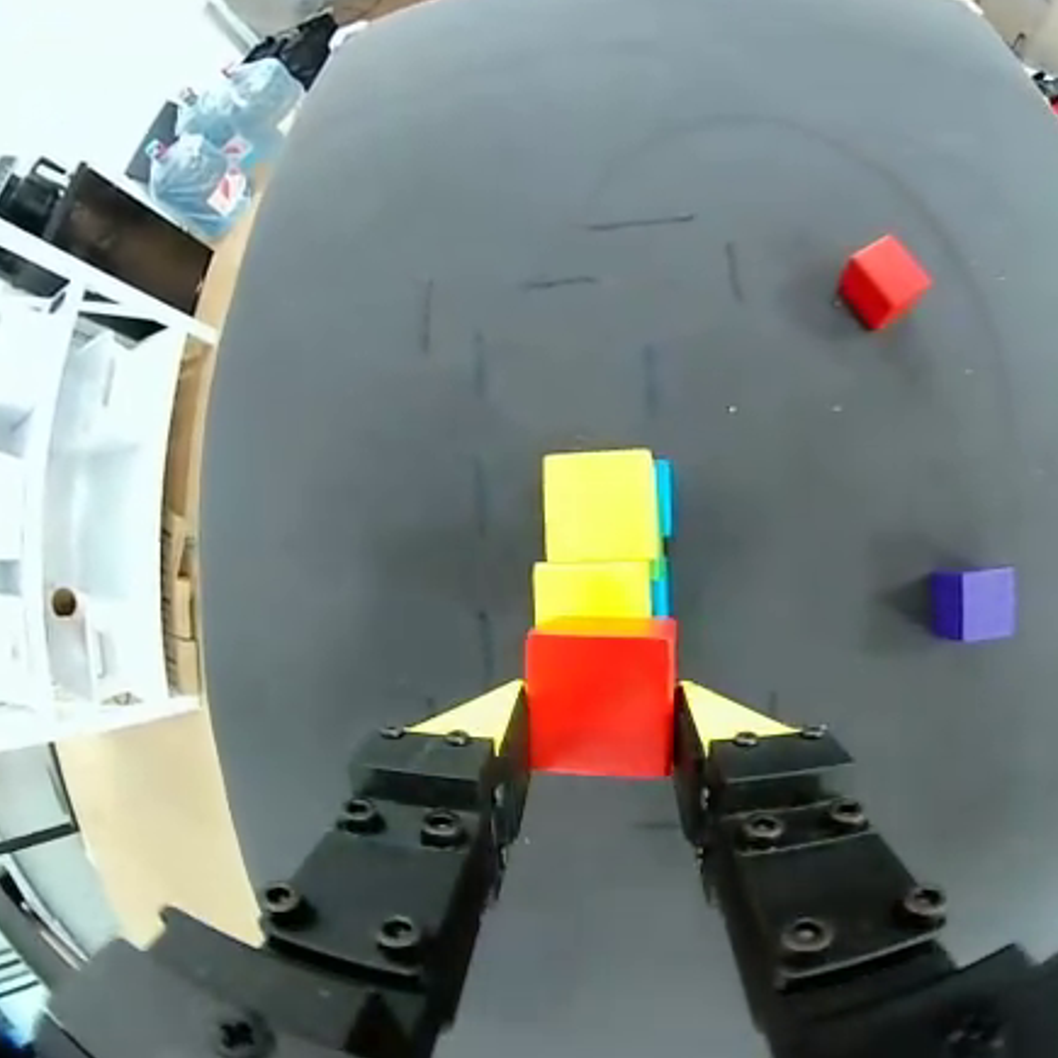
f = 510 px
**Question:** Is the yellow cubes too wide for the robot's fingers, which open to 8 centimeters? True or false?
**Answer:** false

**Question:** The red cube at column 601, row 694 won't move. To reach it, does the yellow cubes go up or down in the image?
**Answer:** down

